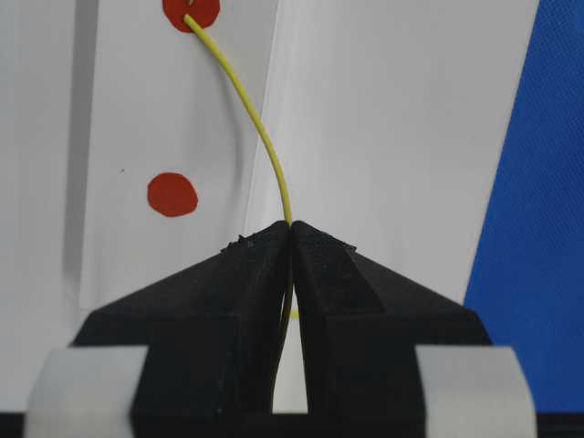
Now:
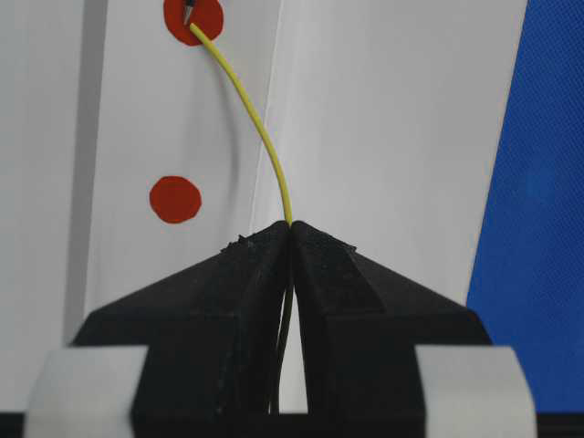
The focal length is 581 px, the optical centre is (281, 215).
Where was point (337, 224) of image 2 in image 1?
[363, 55]
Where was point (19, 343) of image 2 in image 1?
[21, 180]
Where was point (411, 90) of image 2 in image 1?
out of view
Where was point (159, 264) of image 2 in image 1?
[173, 77]
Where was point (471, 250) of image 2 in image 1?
[506, 89]
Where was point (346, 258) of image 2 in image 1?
on the gripper
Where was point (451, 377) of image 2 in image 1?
on the gripper
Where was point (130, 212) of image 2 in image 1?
[141, 17]
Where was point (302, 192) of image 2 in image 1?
[327, 17]
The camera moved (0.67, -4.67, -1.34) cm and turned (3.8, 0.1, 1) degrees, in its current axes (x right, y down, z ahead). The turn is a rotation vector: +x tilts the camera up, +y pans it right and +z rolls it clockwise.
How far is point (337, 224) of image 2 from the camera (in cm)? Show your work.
In image 1: (363, 55)
Lens distortion: small
Corrected for the turn = (363, 55) rotated by (-3.8, -0.1, -1) degrees = (358, 94)
Disparity in y = 94 - 224 = -130 px
Pixels from centre = 94 - 215 = -121 px
Depth = (focal length · move down - pixels from centre · move ahead) / disparity = (581 · (-4.67) - (-121) · (-1.34)) / (-130) = (-2713.27 - 162.14) / (-130) = -2875.41 / (-130) = 22.1 cm
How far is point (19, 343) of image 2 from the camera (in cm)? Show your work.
In image 1: (21, 180)
Lens distortion: small
Corrected for the turn = (21, 180) rotated by (-3.8, -0.1, -1) degrees = (20, 223)
Disparity in y = 223 - 343 = -120 px
Pixels from centre = 223 - 215 = 8 px
Depth = (focal length · move down - pixels from centre · move ahead) / disparity = (581 · (-4.67) - 8 · (-1.34)) / (-120) = (-2713.27 - (-10.72)) / (-120) = -2702.55 / (-120) = 22.5 cm
